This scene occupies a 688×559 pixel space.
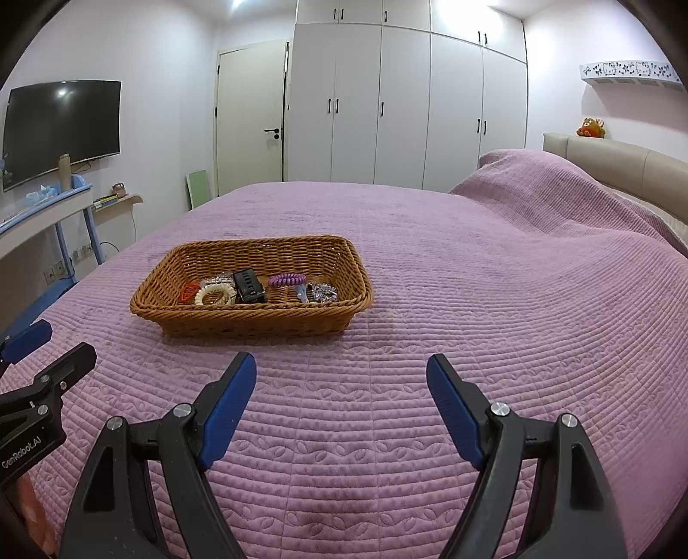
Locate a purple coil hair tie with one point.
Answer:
(287, 279)

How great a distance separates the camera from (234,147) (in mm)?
2378

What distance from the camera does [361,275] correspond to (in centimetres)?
30.7

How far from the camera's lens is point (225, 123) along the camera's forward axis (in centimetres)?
223.9

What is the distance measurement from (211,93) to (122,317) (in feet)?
9.540

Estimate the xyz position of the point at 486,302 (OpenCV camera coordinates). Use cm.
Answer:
(23.4, 2.7, 38.3)

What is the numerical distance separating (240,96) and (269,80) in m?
0.353

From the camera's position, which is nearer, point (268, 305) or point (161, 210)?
point (268, 305)

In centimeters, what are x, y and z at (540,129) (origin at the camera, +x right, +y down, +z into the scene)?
(165.3, -131.3, 144.5)

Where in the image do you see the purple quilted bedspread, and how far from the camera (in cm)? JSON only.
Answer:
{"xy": [472, 301], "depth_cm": 38.7}

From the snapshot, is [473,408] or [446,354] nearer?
[473,408]

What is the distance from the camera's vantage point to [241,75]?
1.961 m

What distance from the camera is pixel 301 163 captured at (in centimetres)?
197.9

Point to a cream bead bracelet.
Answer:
(213, 295)

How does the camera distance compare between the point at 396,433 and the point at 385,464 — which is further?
the point at 396,433

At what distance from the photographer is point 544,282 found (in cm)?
43.0

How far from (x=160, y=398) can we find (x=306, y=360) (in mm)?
162

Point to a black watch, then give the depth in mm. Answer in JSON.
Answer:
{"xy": [249, 285], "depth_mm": 264}

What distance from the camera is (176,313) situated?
22.8 centimetres

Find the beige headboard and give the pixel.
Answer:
[610, 163]

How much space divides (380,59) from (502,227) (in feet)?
5.653

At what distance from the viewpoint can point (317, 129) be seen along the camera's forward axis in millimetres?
1826

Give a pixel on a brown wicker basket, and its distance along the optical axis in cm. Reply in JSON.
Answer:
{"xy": [179, 258], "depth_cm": 35.9}
